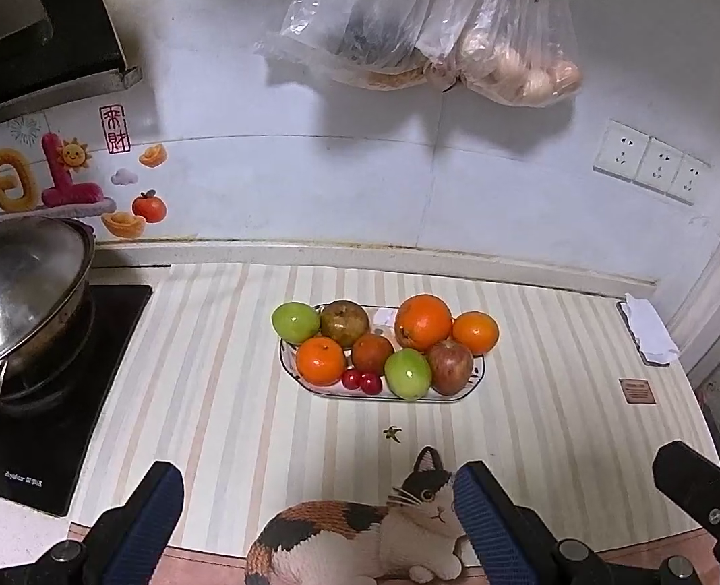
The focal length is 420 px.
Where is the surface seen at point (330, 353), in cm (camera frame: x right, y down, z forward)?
(-3.6, 7.4, 49.9)

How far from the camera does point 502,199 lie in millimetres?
632

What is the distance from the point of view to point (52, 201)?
58.0 cm

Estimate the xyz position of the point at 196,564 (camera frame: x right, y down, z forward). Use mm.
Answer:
(-167, 280, 337)

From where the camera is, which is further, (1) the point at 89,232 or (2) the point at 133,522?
(1) the point at 89,232

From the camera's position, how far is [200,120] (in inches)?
20.68

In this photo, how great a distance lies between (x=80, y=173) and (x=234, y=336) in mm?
389

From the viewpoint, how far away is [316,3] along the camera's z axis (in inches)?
12.54

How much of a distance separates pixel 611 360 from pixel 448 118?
0.474 meters

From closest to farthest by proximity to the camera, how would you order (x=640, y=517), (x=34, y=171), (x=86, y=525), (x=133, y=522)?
(x=133, y=522) → (x=86, y=525) → (x=640, y=517) → (x=34, y=171)

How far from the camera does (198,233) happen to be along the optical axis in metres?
0.664

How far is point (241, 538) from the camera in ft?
1.207

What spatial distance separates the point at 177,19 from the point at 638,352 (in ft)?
2.965

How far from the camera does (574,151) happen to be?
0.562 meters

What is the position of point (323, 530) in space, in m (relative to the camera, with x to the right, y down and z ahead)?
(-0.035, 0.252, 0.386)

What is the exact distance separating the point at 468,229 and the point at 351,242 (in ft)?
0.646

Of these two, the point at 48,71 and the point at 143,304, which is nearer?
the point at 48,71

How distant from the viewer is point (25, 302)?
1.255ft

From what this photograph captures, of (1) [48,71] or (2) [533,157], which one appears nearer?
(1) [48,71]

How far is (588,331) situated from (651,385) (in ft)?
0.517

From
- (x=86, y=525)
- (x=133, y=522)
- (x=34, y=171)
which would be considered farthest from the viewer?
(x=34, y=171)

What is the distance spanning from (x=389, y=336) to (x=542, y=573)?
20.81 inches

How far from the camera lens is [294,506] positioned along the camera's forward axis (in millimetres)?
403
